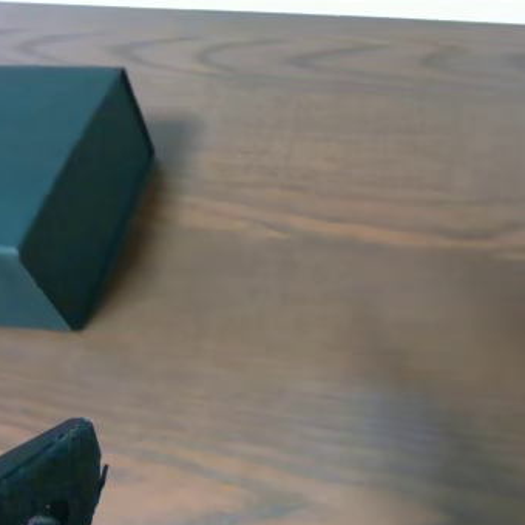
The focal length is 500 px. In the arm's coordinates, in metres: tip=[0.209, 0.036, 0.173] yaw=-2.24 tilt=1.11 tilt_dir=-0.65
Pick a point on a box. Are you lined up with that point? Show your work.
Box: at (2, 152)
Spot straight below the gripper: below the picture
Offset right in the picture ≈ -0.205 m
Offset up in the picture ≈ 0.211 m
Picture right, in the arm's axes = (cos(yaw), sin(yaw)) = (cos(-2.24), sin(-2.24)) = (-0.620, -0.784)
Picture up, in the arm's axes = (-sin(yaw), cos(yaw)) = (0.784, -0.620)
Move = offset right × picture right + offset up × picture up = -0.205 × (-0.620, -0.784) + 0.211 × (0.784, -0.620) = (0.293, 0.030) m
Goal = tip + move = (0.209, 0.036) + (0.293, 0.030) = (0.502, 0.066) m
Distance to move = √(0.293² + 0.030²) = 0.295 m
Lined up (within 0.02 m)? 0.295 ≥ 0.02, so no
